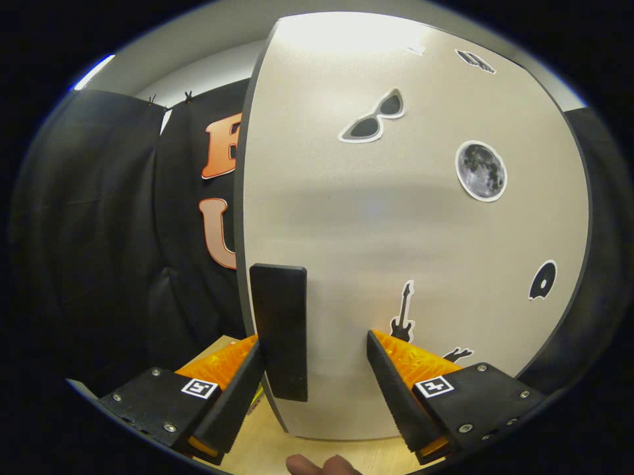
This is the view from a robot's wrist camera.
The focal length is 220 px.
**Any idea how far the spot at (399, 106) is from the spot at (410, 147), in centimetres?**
My estimate is 3.6 cm.

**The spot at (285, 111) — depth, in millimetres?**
It's about 123 mm away.

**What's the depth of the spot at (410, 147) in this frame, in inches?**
Approximately 4.4 in.

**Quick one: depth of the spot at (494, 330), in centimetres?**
It's 11.8 cm away.

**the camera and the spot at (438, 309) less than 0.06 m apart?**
no

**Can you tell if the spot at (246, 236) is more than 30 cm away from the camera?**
no

